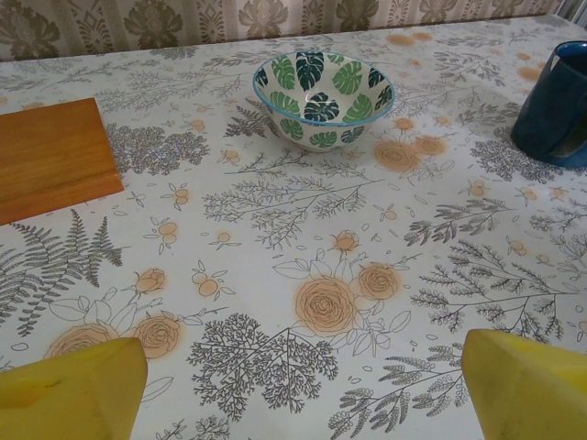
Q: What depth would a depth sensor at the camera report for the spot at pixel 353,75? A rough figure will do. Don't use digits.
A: Thirty-five centimetres.
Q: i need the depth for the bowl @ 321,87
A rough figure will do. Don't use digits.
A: Thirty-six centimetres.
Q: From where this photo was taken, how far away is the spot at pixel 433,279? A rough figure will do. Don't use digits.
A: Twenty-five centimetres.
